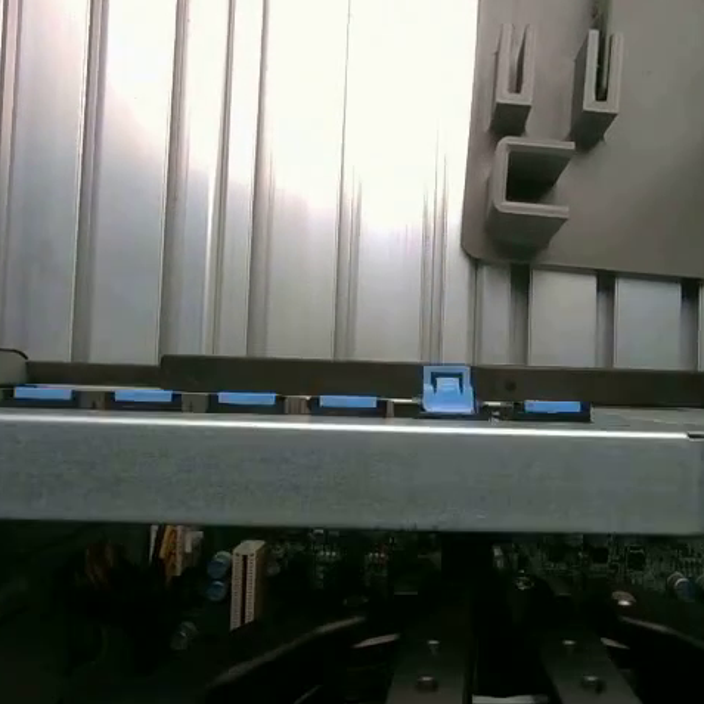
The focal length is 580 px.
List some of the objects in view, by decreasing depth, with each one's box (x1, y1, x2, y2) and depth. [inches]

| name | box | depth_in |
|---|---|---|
| blue plastic clip | [422, 366, 475, 415] | 5.1 |
| blue plastic clip | [524, 400, 583, 415] | 4.6 |
| blue plastic clip | [319, 396, 378, 409] | 4.6 |
| blue plastic clip | [217, 391, 276, 406] | 4.5 |
| blue plastic clip | [114, 390, 174, 403] | 4.4 |
| blue plastic clip | [13, 387, 74, 401] | 4.4 |

